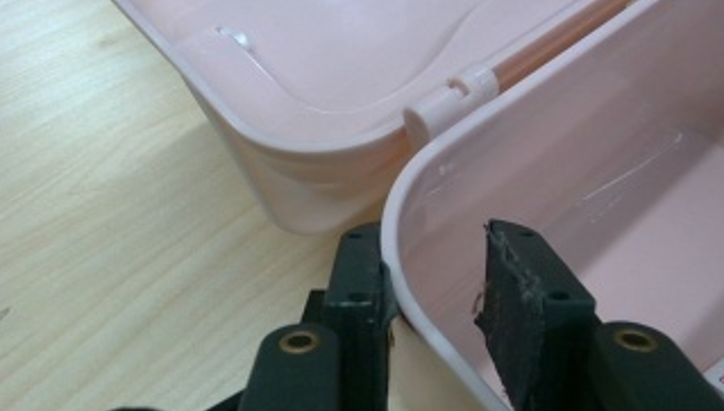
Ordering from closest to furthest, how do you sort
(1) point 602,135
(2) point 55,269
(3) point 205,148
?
(1) point 602,135 < (2) point 55,269 < (3) point 205,148

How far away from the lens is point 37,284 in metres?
0.220

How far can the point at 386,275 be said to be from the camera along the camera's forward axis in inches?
3.25

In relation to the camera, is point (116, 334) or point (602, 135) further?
point (116, 334)

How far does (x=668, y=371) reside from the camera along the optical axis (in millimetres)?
60

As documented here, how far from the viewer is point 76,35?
0.294 meters

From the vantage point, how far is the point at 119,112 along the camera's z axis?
10.47 inches

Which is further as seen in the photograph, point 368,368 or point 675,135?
point 675,135

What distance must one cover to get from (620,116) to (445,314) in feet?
0.331

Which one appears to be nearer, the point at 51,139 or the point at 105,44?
the point at 51,139

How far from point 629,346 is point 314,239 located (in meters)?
0.170

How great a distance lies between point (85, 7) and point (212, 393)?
0.244 metres

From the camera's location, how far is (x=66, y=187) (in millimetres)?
244

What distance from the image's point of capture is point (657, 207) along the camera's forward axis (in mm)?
220

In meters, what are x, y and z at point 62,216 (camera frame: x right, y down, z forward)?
(-0.138, 0.006, 0.236)

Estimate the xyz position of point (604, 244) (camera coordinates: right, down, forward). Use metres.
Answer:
(0.109, 0.017, 0.212)

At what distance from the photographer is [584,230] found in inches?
8.47

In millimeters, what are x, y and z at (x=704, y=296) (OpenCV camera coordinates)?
(147, 39, 199)

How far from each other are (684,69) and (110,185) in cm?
25.5

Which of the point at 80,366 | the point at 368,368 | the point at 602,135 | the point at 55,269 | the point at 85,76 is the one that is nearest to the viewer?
the point at 368,368

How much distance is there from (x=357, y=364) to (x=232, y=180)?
0.601 ft

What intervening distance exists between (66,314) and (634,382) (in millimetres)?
223

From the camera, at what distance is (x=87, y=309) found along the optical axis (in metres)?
0.214
